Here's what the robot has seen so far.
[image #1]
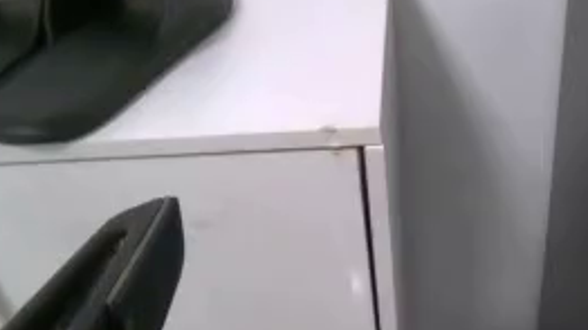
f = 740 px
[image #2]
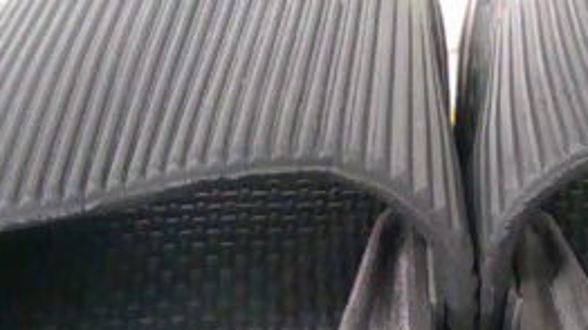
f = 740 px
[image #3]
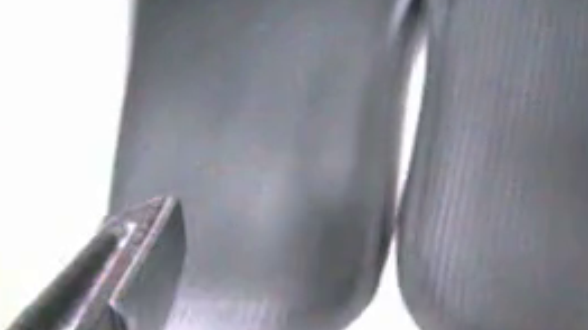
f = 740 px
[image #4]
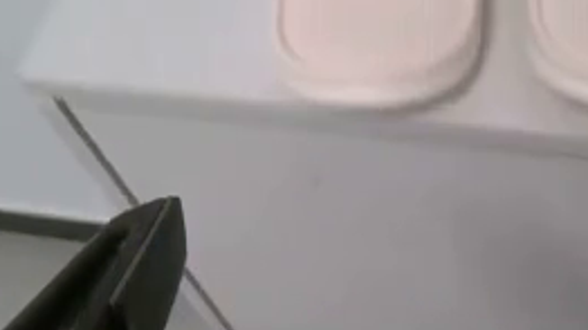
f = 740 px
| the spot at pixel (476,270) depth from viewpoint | 0.358 m |
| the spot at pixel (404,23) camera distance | 0.257 m |
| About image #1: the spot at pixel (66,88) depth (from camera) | 0.500 m |
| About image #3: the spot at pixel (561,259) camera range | 0.175 m |
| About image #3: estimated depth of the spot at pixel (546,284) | 0.174 m |
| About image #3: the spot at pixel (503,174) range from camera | 0.184 m |
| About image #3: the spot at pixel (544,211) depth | 0.179 m |
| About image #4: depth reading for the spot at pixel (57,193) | 1.114 m |
